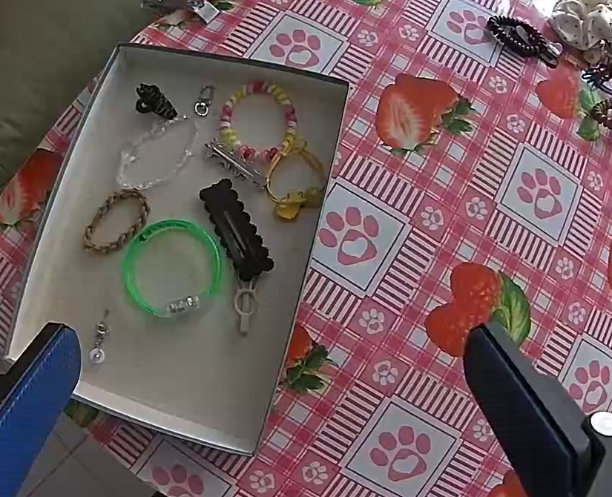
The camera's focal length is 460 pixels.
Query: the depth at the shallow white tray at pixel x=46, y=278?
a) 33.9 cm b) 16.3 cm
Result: a
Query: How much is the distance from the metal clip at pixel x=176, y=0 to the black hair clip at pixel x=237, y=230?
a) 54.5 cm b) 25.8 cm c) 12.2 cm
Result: b
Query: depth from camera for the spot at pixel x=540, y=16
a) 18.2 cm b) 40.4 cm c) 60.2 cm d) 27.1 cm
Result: b
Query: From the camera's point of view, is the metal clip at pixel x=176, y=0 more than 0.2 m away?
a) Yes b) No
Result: a
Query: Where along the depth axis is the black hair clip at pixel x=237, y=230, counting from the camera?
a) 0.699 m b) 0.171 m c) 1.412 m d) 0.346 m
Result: d
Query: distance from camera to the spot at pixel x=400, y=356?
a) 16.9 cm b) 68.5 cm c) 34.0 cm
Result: c
